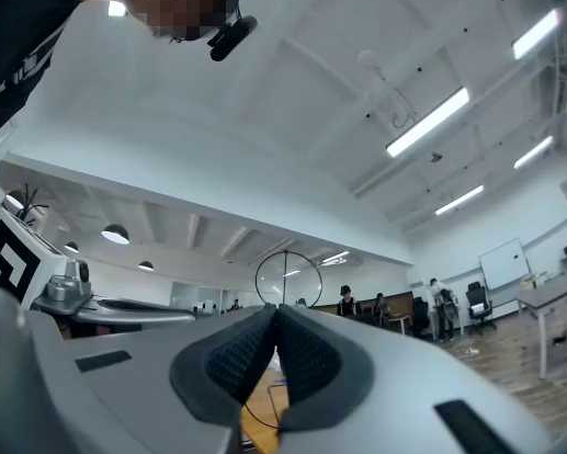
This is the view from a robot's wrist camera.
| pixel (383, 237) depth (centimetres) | 327.7 |
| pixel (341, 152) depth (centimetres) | 258.4 |
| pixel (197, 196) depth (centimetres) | 144.2 |
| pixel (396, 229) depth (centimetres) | 392.9 |
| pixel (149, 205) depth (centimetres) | 360.9 |
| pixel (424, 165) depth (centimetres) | 252.1 |
